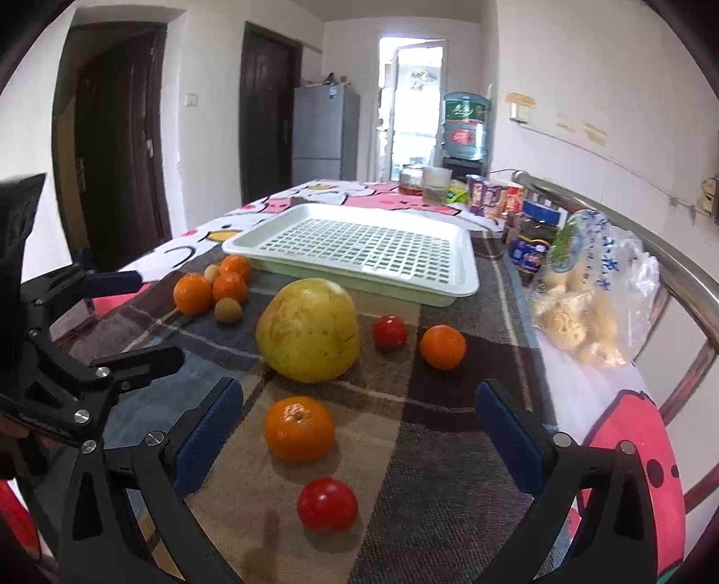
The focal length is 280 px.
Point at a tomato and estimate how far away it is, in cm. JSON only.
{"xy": [389, 331], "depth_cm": 22.2}
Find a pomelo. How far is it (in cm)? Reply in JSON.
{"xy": [310, 330], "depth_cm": 16.4}
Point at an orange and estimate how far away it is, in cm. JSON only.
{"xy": [443, 347], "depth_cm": 20.4}
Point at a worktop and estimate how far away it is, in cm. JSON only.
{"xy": [450, 449], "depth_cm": 15.2}
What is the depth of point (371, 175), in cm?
307.2
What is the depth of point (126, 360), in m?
0.096
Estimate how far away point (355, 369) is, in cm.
21.3
